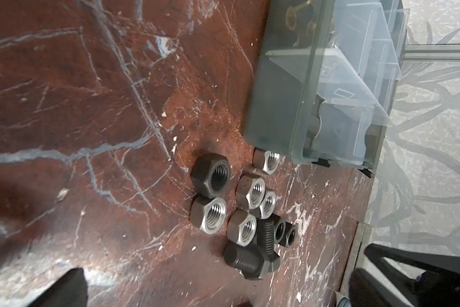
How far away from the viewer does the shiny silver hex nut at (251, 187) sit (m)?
0.201
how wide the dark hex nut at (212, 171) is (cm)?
2.6
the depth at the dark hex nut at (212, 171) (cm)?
15.9
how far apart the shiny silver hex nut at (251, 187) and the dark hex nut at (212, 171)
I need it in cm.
5.4
